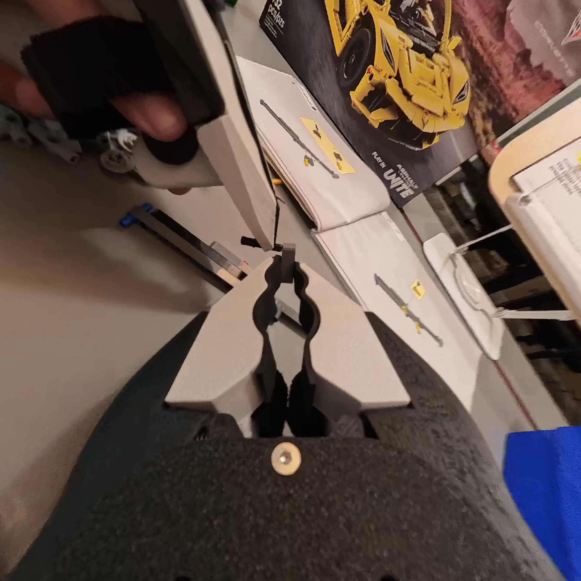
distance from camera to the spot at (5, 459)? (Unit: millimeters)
91
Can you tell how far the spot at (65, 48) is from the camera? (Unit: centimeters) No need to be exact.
8
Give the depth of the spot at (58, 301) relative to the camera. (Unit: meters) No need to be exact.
0.12
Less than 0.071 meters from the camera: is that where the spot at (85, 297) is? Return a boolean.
False
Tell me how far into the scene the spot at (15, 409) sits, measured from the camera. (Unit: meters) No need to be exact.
0.10
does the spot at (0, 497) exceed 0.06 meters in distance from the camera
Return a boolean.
True
